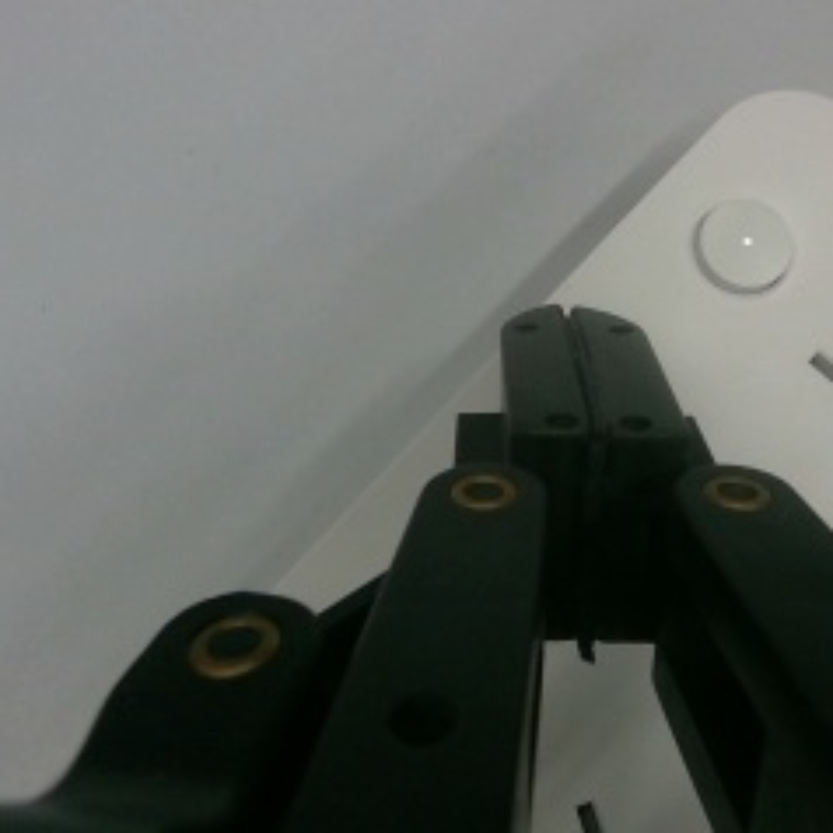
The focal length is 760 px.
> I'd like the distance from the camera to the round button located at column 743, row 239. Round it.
12cm.
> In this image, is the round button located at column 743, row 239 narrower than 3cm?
Yes.
